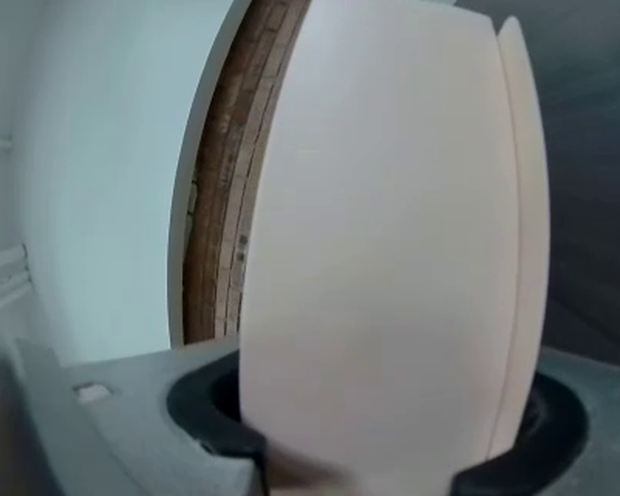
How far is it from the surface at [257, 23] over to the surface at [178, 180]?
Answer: ~639 mm
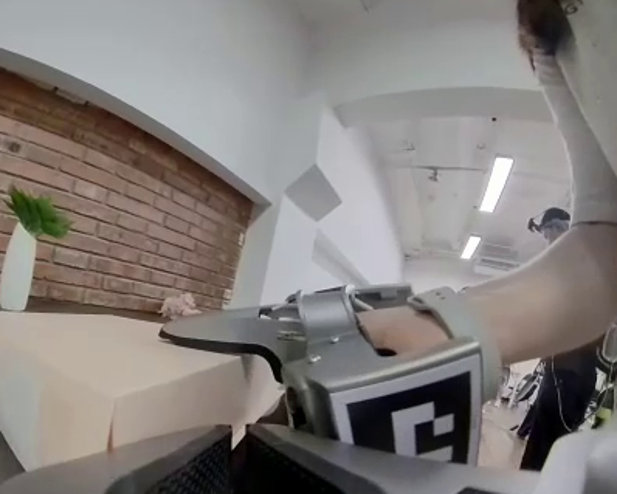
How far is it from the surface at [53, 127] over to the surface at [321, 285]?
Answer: ~2105 mm
